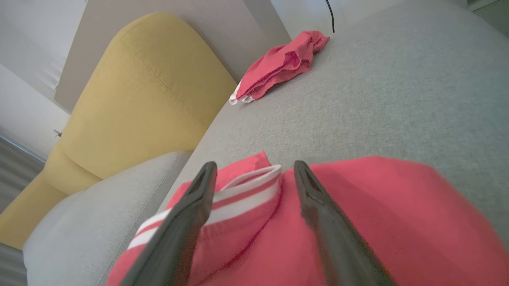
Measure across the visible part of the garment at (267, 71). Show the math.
True size ≈ 20.8 cm
Edge pixels: (233, 91), (329, 37)
Size in the image = √((329 − 233)² + (91 − 37)²) = 110 px
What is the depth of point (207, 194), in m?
0.084
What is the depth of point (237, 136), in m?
0.296
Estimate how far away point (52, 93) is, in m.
1.257
